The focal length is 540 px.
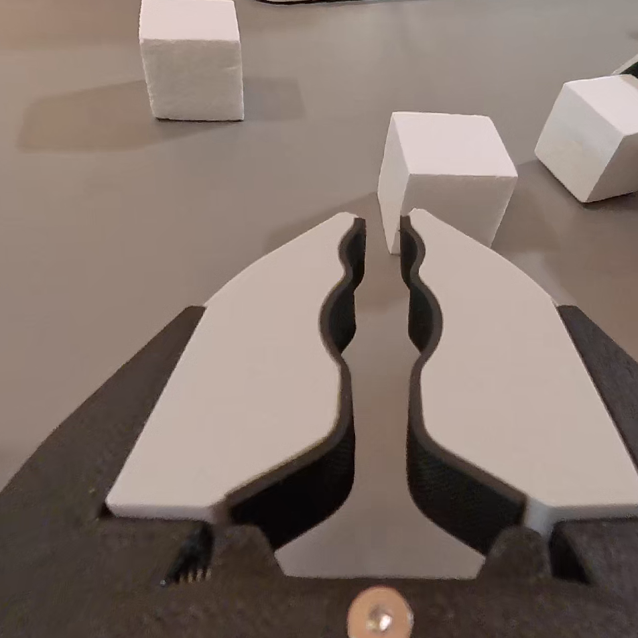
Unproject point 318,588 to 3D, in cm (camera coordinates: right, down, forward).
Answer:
(0.1, 2.6, 5.7)

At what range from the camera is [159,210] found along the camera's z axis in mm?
262

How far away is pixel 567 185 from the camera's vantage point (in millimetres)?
284

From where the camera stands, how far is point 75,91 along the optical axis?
31.7 cm

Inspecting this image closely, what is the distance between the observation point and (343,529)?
0.594ft

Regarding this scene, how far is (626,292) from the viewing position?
9.67 inches

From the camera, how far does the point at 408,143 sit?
0.740ft

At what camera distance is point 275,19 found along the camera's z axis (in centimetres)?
39.3

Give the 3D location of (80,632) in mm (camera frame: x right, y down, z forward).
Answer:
(-21, 28, 57)

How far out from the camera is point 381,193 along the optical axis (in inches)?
10.54

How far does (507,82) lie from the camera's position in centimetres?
36.1
